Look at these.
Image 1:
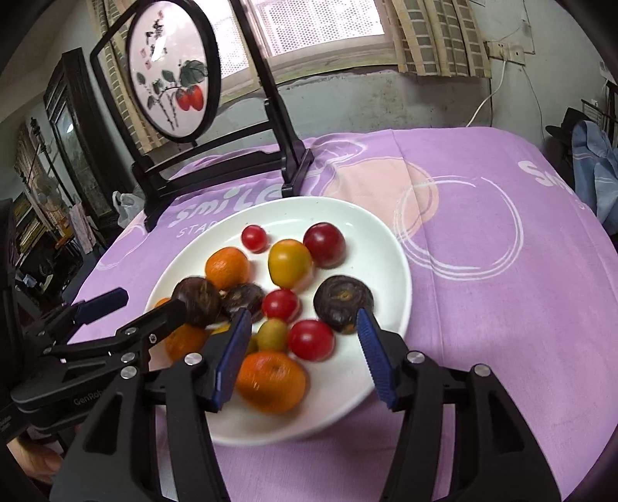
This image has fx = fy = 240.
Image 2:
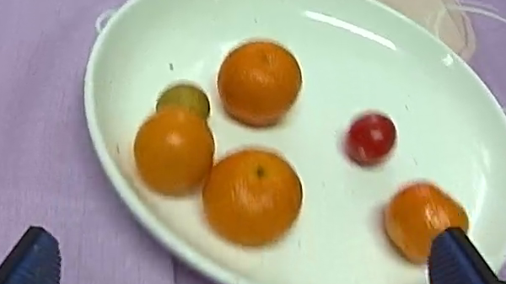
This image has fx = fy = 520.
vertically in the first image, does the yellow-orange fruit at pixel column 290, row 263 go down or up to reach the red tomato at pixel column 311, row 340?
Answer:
down
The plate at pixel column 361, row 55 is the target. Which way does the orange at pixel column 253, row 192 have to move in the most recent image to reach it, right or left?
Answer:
right
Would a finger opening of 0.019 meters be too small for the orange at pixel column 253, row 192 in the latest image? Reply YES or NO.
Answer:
YES
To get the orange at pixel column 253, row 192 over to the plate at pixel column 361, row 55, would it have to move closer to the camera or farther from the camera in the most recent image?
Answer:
farther
